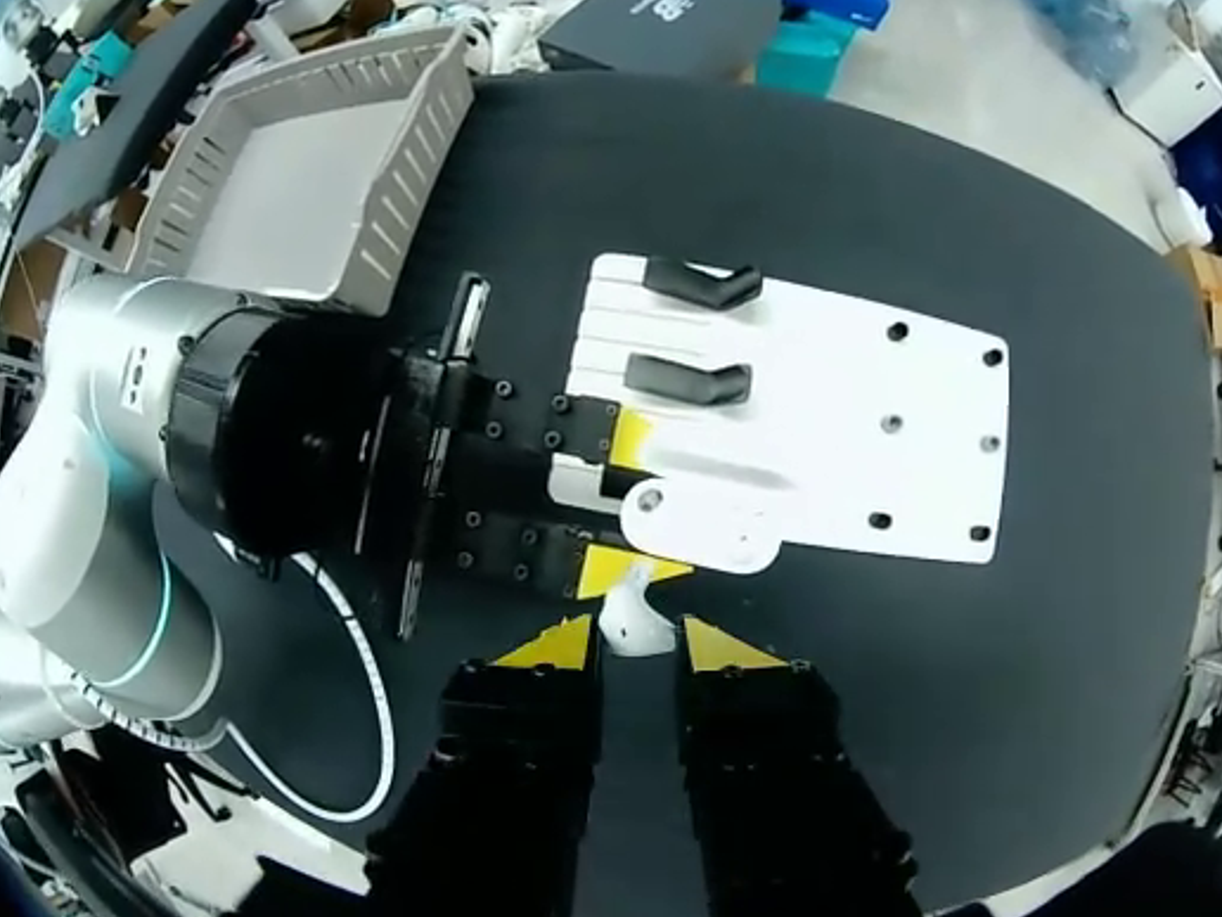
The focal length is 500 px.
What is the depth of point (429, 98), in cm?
27.7
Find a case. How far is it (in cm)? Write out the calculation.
Location: (702, 527)
Edges: (623, 506), (780, 545)
Span in pixels = sqrt((780 - 623)**2 + (545 - 506)**2) = 162 px
Physical span ~ 5.0 cm
Depth = focal length * physical span / span in pixels = 500 * 5.0 / 162 = 15.4 cm
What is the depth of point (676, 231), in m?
0.317
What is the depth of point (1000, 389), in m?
0.284
